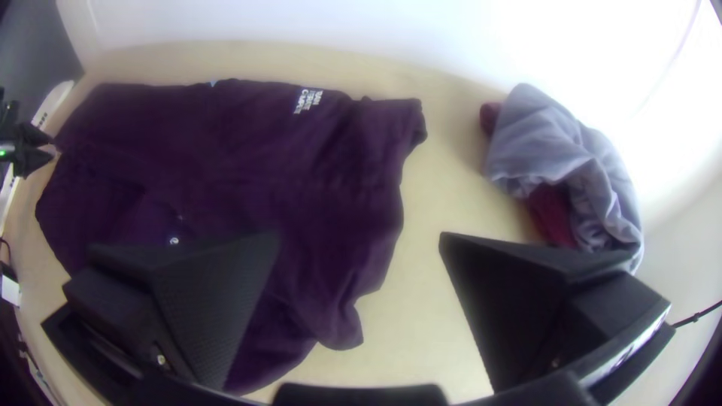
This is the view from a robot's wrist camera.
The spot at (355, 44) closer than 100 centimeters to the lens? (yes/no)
yes
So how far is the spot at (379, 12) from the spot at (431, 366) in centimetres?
52 centimeters
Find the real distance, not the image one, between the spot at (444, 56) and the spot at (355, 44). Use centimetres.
18 centimeters
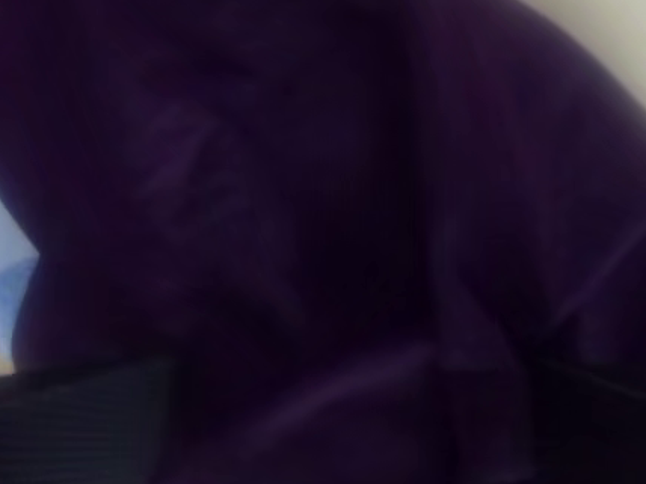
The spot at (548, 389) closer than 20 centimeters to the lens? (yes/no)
yes
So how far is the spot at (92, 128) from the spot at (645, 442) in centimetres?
13 centimeters
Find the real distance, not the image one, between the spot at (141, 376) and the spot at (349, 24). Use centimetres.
9 centimeters
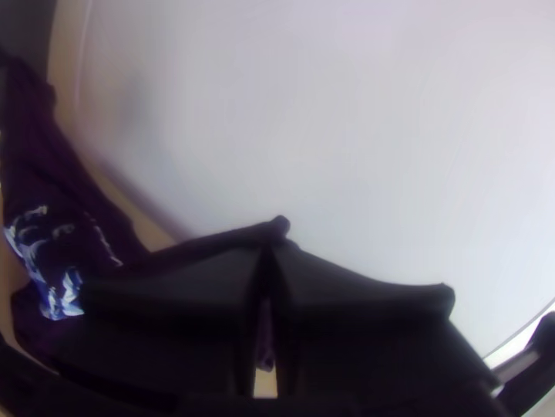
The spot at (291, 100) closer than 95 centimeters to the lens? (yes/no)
yes
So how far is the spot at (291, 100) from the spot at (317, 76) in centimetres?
7 centimeters
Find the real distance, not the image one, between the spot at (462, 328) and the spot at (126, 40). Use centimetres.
130 centimeters
